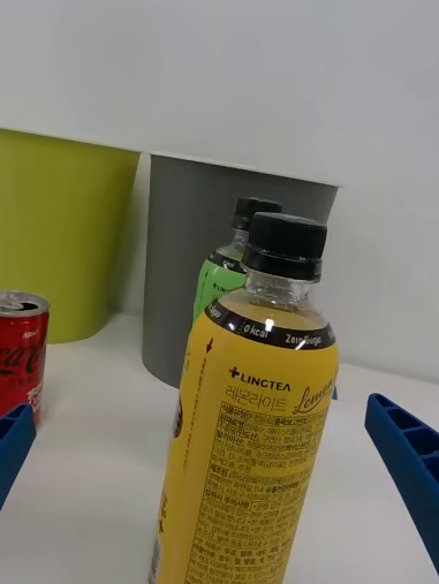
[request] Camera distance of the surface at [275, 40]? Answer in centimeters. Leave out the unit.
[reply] 52.0
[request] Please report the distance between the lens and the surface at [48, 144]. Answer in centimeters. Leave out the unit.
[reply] 42.1
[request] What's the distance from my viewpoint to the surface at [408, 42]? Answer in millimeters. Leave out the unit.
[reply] 502
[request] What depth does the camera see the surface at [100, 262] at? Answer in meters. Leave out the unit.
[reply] 0.513
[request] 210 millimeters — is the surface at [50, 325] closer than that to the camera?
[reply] no
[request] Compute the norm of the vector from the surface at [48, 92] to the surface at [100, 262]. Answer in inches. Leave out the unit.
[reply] 9.9
